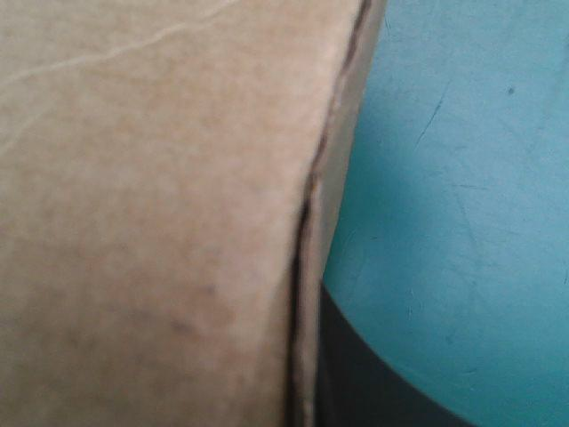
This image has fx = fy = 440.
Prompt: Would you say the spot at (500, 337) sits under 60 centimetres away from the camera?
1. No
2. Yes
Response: 2

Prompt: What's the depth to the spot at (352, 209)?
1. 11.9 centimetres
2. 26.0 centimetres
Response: 2

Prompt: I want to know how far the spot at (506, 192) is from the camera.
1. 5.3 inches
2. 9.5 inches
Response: 2

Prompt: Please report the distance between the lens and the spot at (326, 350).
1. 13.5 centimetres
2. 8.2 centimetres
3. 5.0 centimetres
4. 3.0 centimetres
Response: 2

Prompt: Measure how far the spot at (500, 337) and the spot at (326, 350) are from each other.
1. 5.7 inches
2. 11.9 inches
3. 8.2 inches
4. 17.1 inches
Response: 3

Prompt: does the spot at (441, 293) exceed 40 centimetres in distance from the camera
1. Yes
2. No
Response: 2

